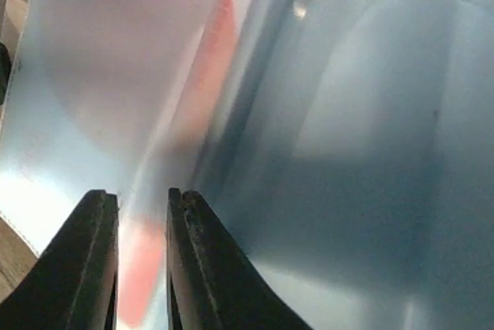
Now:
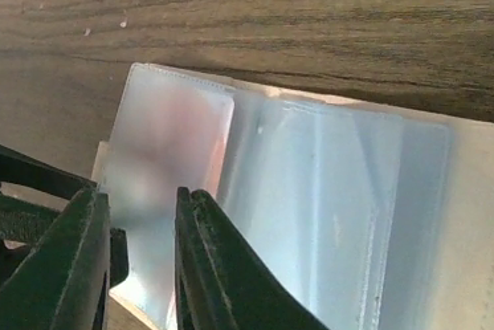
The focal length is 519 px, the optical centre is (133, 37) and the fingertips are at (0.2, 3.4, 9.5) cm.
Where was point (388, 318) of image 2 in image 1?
out of view
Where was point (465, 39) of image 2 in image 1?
out of view
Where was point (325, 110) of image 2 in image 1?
out of view
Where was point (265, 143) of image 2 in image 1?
[314, 50]
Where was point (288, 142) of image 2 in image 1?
[372, 64]
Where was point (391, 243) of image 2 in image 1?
out of view
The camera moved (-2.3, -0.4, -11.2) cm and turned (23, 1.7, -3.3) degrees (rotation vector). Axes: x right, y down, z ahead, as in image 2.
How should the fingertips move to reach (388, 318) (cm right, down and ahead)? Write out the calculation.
Same point in image 1: out of view, so can't triangulate
Depth by eye ≈ 13.8 cm
Right of the camera ≈ 6.9 cm
Down from the camera ≈ 7.6 cm
From the fingertips = (right, down, depth) − fingertips = (6.9, 7.6, 13.8) − (0.2, 3.4, 9.5) = (6.7, 4.2, 4.3) cm
Would the fingertips close on that exact spot? no
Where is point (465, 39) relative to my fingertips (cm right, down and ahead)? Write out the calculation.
Same point in image 1: out of view, so can't triangulate
Depth by eye ≈ 15.3 cm
Right of the camera = (x − centre x) × depth / focal length = (465 − 133) × 15.3 / 519 = 9.8 cm
Down from the camera = (y − centre y) × depth / focal length = (39 − 37) × 15.3 / 519 = 0.1 cm
From the fingertips = (right, down, depth) − fingertips = (9.8, 0.1, 15.3) − (0.2, 3.4, 9.5) = (9.6, -3.3, 5.8) cm
Would the fingertips close on that exact spot? no
